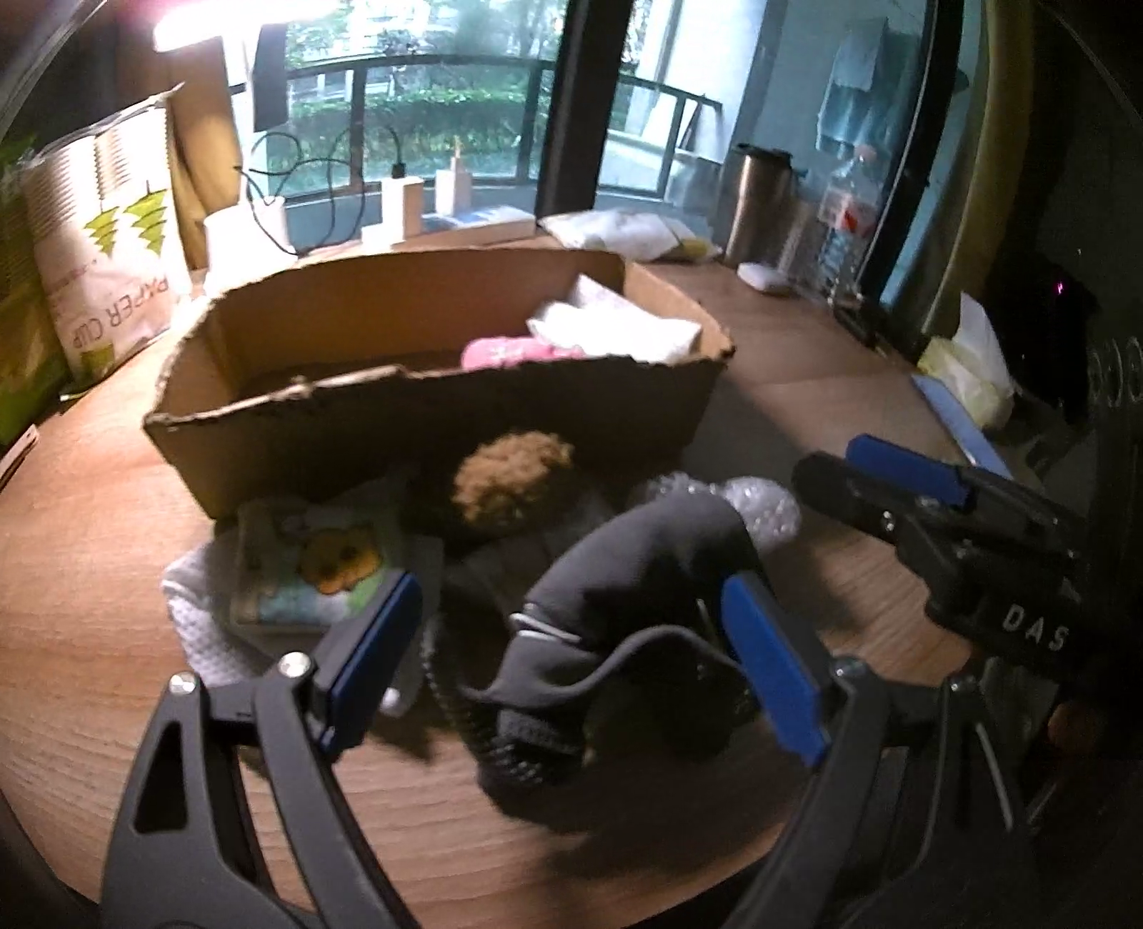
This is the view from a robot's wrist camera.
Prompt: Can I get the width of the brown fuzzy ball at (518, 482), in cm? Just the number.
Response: 4.1

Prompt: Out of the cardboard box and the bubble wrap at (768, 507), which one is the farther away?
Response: bubble wrap

